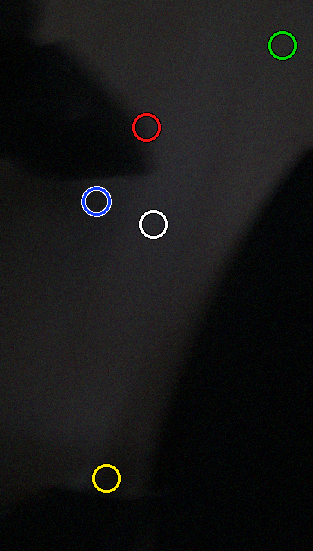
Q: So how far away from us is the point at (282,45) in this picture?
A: Approx. 148 mm.
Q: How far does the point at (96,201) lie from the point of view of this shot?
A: Approx. 117 mm.
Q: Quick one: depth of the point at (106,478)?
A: Approx. 115 mm.
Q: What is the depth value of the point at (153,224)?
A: Approx. 124 mm.
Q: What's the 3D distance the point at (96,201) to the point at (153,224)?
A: Approx. 17 mm.
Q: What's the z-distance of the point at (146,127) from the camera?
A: Approx. 124 mm.
